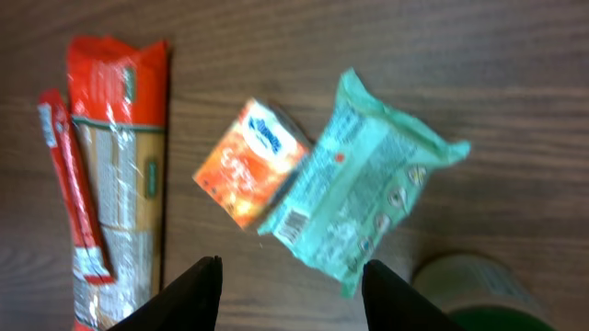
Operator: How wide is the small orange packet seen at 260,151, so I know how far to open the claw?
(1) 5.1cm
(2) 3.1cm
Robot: (1) 5.1cm
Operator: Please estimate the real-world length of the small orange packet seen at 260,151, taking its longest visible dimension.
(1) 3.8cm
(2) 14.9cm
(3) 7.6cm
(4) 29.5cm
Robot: (3) 7.6cm
